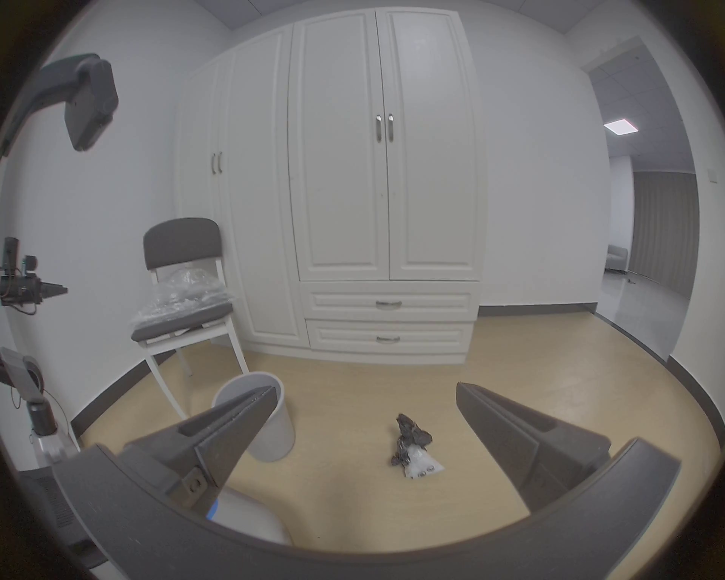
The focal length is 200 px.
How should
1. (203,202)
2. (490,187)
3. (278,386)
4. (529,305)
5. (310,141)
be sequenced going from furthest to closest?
1. (529,305)
2. (490,187)
3. (203,202)
4. (310,141)
5. (278,386)

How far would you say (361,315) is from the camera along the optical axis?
34.07 inches

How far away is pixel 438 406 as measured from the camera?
0.685 meters

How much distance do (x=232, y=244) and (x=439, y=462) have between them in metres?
1.226

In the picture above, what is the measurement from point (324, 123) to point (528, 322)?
5.883ft

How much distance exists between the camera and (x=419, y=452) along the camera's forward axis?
1.483 feet

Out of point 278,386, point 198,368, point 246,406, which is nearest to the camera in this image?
point 246,406

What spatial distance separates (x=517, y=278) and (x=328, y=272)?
4.614ft

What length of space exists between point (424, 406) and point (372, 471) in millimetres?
331

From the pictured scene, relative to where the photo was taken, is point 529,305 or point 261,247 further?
point 529,305

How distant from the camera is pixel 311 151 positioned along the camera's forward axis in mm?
665

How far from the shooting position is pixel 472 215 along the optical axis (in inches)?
26.54

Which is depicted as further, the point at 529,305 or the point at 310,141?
the point at 529,305

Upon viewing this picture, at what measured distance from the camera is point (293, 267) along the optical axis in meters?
0.840

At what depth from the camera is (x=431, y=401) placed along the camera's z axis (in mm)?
713

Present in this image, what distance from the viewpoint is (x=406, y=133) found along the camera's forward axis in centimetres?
60.2

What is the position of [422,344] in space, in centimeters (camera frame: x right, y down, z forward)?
(28.5, 25.5, 88.8)

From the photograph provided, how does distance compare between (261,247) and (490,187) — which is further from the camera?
(490,187)

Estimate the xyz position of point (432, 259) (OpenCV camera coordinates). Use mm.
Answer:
(284, -127, 754)

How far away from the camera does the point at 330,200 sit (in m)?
0.726

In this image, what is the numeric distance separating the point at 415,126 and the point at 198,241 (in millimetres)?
1059

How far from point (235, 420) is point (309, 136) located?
35.41 inches

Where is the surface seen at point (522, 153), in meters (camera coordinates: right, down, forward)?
(1.149, -0.984, 0.975)
